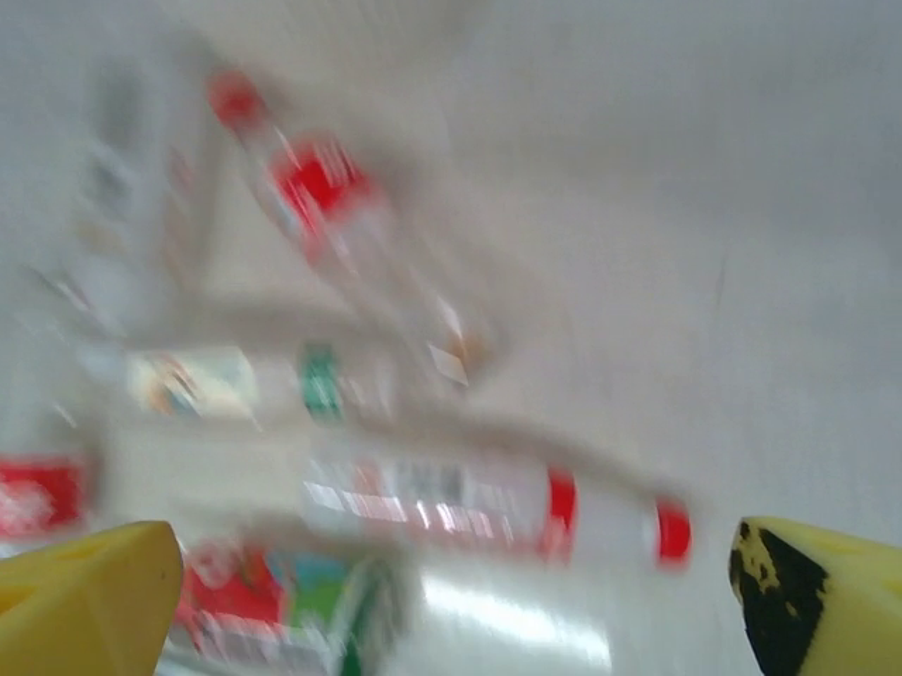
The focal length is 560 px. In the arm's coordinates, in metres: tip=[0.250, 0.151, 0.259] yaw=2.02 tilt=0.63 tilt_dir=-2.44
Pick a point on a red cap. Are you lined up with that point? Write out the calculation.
Red cap: pixel (674, 542)
Going straight down, the gripper lands at: (520, 462)
Error right in the image ≈ 0.076 m
Error up in the image ≈ -0.041 m
Image right, in the arm's axes = (cos(yaw), sin(yaw)) = (cos(2.02), sin(2.02)) = (-0.434, 0.901)
Image up, in the arm's axes = (-sin(yaw), cos(yaw)) = (-0.901, -0.434)
Move = error right × image right + error up × image up = 0.076 × (-0.434, 0.901) + (-0.041) × (-0.901, -0.434) = (0.004, 0.086) m
Goal = tip + move = (0.250, 0.151) + (0.004, 0.086) = (0.254, 0.237) m
Length of the move = √(0.004² + 0.086²) = 0.086 m
Lined up (within 0.02 m)? 0.086 ≥ 0.02, so no
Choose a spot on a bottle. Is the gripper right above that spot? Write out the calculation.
Bottle: pixel (499, 500)
Going straight down, the gripper lands at: (520, 462)
Error right in the image ≈ -0.011 m
Error up in the image ≈ -0.018 m
Image right, in the arm's axes = (cos(yaw), sin(yaw)) = (cos(2.02), sin(2.02)) = (-0.434, 0.901)
Image up, in the arm's axes = (-sin(yaw), cos(yaw)) = (-0.901, -0.434)
Move = error right × image right + error up × image up = -0.011 × (-0.434, 0.901) + (-0.018) × (-0.901, -0.434) = (0.021, -0.002) m
Goal = tip + move = (0.250, 0.151) + (0.021, -0.002) = (0.271, 0.149) m
Length of the move = √(0.021² + (-0.002)²) = 0.021 m
Lined up (within 0.02 m)? 0.021 ≥ 0.02, so no
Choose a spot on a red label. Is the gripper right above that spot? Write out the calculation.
Red label: pixel (42, 492)
Going straight down, the gripper lands at: (520, 462)
Error right in the image ≈ -0.292 m
Error up in the image ≈ -0.020 m
Image right, in the arm's axes = (cos(yaw), sin(yaw)) = (cos(2.02), sin(2.02)) = (-0.434, 0.901)
Image up, in the arm's axes = (-sin(yaw), cos(yaw)) = (-0.901, -0.434)
Move = error right × image right + error up × image up = -0.292 × (-0.434, 0.901) + (-0.020) × (-0.901, -0.434) = (0.145, -0.254) m
Goal = tip + move = (0.250, 0.151) + (0.145, -0.254) = (0.395, -0.103) m
Length of the move = √(0.145² + (-0.254)²) = 0.292 m
Lined up (within 0.02 m)? 0.292 ≥ 0.02, so no
